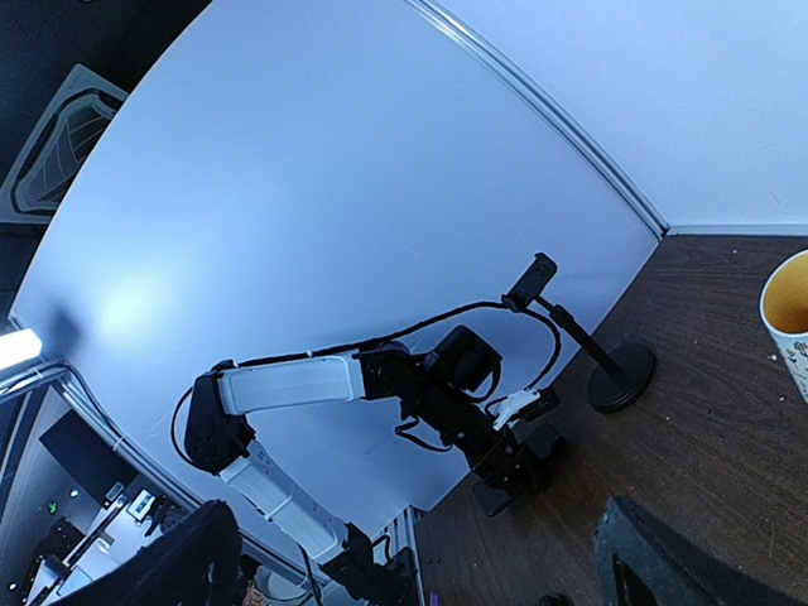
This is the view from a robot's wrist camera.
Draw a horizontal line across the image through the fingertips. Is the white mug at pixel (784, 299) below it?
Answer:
no
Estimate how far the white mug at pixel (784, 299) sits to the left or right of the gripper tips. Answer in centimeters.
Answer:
right 30.8
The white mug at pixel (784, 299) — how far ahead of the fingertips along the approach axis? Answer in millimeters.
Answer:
178
